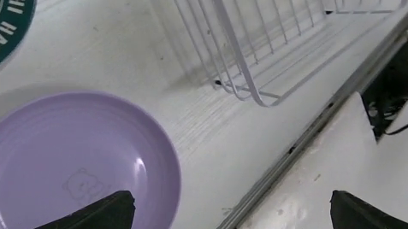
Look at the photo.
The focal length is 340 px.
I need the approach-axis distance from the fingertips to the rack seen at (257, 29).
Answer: Close to 33.8 cm.
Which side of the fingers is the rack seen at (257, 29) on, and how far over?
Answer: 2.7 cm right, roughly.
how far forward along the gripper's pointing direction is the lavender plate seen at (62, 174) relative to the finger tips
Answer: Roughly 11.2 cm.
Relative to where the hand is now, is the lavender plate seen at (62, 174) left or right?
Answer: For the lavender plate seen at (62, 174), it's left.
